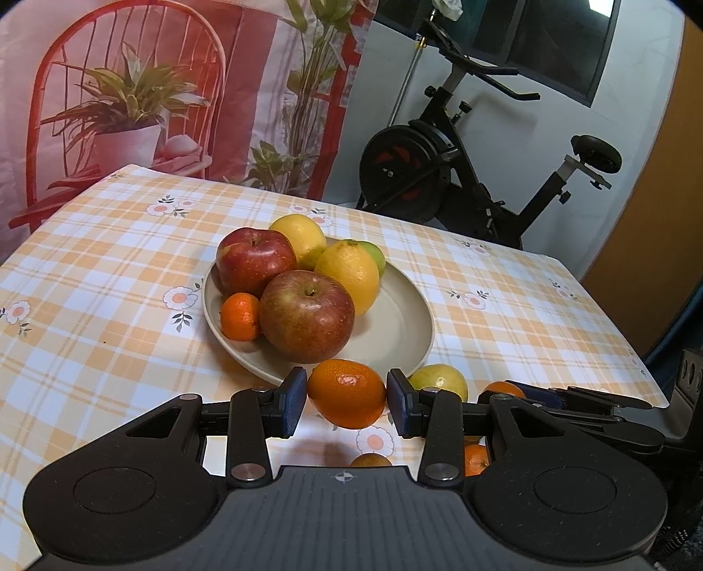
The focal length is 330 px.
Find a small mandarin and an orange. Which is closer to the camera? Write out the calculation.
Small mandarin: pixel (240, 317), depth ≈ 22.0 cm
Orange: pixel (347, 399), depth ≈ 14.3 cm
Depths: 14.3 < 22.0
Answer: orange
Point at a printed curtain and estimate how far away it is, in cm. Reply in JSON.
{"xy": [154, 88], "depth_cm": 42.6}
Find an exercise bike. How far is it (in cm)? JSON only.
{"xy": [462, 176], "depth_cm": 121.0}
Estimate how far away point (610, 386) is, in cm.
31.1
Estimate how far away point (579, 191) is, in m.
1.086
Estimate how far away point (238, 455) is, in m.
0.066
